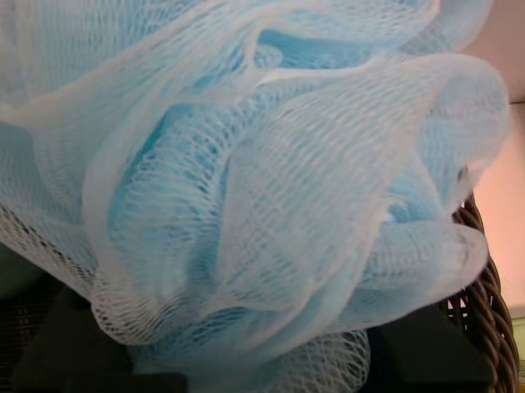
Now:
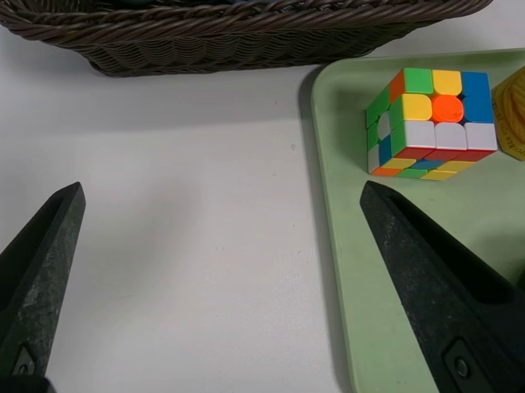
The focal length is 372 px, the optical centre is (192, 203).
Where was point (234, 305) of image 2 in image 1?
out of view
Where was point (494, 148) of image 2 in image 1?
out of view
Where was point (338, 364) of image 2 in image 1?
out of view
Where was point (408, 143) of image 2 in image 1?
out of view
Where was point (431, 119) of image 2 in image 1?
out of view
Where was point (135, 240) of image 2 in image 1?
out of view
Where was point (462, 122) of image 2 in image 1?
out of view
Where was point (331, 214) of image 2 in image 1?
out of view
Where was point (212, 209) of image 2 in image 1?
out of view
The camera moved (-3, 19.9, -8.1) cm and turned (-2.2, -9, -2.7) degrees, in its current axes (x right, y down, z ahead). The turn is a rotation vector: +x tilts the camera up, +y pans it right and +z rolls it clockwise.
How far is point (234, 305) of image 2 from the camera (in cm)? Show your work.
In image 1: out of view, so can't triangulate
Depth ≈ 26.2 cm
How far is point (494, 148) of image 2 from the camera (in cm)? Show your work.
In image 1: out of view, so can't triangulate
Depth ≈ 22.4 cm
